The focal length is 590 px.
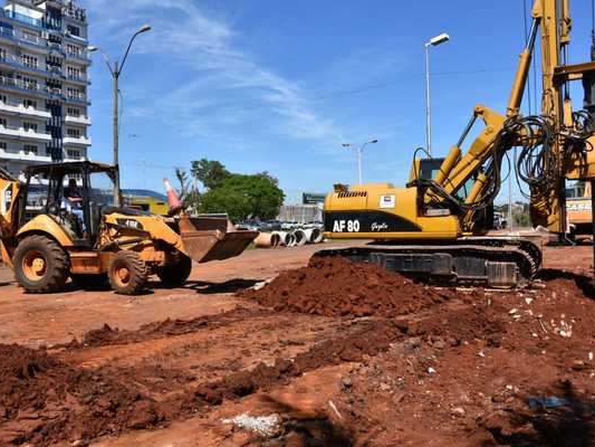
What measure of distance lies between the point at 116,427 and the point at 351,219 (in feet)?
28.0

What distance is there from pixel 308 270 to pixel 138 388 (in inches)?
246

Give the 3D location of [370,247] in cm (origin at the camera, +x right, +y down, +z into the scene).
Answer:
(151, 50, 1220)

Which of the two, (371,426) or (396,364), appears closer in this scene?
(371,426)

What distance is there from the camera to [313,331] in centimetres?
801

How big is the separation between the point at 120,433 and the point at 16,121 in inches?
2945

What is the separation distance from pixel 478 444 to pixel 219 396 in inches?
81.9

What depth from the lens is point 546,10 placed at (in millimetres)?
11307

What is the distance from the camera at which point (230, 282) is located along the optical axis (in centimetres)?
1413

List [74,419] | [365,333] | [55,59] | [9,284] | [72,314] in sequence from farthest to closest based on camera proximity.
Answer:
[55,59] > [9,284] > [72,314] > [365,333] > [74,419]

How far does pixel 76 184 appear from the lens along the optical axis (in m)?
11.7

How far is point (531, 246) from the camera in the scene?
40.1 ft

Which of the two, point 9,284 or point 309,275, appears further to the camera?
point 9,284

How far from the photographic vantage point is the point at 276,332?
7.87m

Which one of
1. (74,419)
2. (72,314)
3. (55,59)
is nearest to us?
(74,419)

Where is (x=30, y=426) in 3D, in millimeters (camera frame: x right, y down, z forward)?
(-1962, 1490, 4304)

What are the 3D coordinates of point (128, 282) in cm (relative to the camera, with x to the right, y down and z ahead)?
(-324, 113, 1128)

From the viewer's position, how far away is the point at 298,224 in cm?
7069

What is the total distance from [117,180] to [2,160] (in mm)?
59590

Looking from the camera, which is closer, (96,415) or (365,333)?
(96,415)

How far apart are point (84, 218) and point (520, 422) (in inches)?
373

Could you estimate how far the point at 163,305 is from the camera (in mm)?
10355

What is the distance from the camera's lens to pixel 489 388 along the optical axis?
581 centimetres
